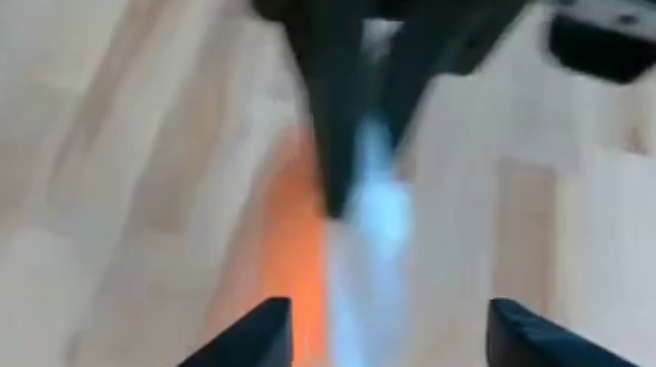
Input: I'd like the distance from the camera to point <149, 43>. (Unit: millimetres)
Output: approximately 352 millimetres
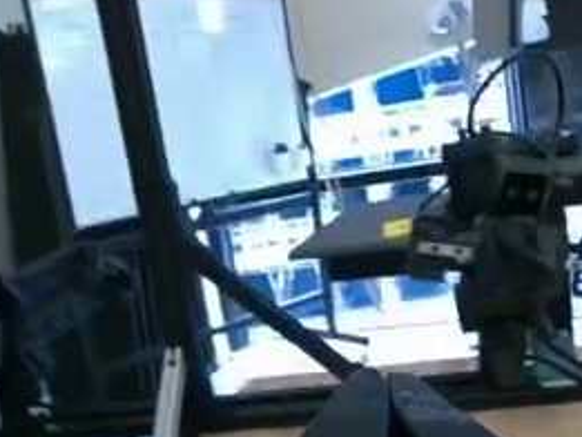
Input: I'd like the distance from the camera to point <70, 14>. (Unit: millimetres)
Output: approximately 2916 millimetres
